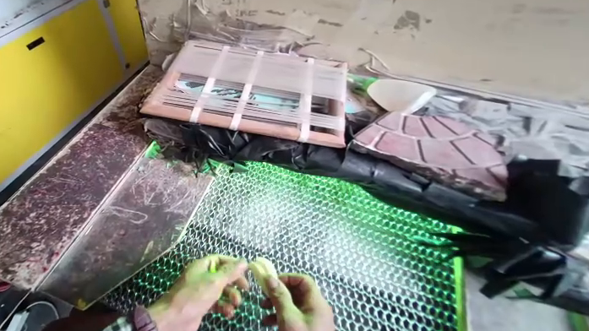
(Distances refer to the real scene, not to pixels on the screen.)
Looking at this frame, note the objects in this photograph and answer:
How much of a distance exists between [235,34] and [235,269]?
518 mm

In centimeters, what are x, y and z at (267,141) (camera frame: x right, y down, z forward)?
(-4.0, -4.6, 40.3)

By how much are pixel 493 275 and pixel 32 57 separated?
1373 mm

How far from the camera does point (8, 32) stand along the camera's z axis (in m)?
0.526

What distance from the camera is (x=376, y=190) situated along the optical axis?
0.473m

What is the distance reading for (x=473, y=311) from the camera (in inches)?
20.95

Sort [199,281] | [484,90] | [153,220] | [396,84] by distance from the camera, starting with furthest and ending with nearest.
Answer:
[484,90]
[396,84]
[153,220]
[199,281]

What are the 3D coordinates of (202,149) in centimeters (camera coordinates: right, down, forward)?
(-14.5, -3.2, 41.3)

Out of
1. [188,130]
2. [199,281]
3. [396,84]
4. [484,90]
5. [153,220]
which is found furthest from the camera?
[484,90]

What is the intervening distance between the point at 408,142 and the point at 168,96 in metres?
0.356

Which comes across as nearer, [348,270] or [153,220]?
[153,220]

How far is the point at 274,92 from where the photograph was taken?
18.14 inches

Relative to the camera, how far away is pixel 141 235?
40.9 centimetres

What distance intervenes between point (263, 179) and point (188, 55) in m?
0.347

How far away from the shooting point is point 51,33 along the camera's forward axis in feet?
2.255

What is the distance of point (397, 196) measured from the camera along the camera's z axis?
473 millimetres

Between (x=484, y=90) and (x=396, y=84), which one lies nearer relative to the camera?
(x=396, y=84)

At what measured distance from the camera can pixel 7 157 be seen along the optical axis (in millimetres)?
838

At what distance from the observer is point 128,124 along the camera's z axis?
1.554 feet

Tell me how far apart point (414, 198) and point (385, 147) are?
0.103 metres

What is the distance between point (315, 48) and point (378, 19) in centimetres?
10.3

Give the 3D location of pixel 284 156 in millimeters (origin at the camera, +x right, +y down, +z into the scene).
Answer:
(-18, -17, 414)

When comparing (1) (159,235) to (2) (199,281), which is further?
(1) (159,235)
